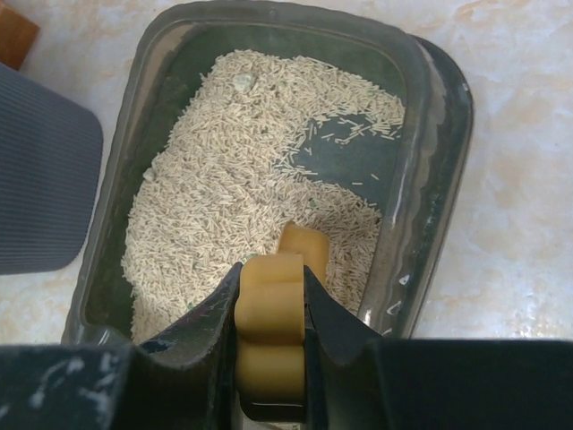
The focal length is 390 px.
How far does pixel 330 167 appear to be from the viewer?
32.8 centimetres

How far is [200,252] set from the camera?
33.6cm

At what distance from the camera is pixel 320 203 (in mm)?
322

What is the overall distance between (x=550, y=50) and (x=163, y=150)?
32.0cm

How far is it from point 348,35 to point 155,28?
14.5cm

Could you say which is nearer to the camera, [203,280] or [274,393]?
[274,393]

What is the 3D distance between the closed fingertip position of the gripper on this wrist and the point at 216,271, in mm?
195

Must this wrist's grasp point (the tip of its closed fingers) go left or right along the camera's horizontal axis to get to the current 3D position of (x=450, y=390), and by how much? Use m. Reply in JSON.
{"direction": "right", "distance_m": 0.018}

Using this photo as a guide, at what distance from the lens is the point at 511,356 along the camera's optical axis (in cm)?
3.4

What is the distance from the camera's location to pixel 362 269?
0.299 meters

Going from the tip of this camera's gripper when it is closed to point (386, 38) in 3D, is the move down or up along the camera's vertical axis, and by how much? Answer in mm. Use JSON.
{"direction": "up", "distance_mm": 117}

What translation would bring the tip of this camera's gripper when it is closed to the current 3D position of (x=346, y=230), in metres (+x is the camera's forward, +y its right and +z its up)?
(0.161, 0.052, 0.009)

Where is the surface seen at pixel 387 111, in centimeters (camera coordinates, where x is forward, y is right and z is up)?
(31.5, 8.2, 8.4)

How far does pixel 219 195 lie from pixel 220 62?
12.1 cm

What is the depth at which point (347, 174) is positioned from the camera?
0.323m

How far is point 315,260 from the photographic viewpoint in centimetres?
22.0

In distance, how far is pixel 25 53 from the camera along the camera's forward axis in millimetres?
511

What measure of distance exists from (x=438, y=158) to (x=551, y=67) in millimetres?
135

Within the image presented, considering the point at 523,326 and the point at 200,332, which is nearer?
the point at 200,332

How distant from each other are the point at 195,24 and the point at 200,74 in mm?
89

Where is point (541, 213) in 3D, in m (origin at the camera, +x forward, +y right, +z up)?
(0.270, 0.179, 0.001)

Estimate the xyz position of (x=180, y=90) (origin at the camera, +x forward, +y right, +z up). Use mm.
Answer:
(350, -96, 112)

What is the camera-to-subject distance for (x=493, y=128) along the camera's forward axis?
28.9 cm

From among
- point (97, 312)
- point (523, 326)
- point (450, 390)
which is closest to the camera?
point (450, 390)

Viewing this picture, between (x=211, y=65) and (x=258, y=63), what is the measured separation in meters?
0.047

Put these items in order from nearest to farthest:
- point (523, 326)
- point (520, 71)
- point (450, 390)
point (450, 390) → point (523, 326) → point (520, 71)
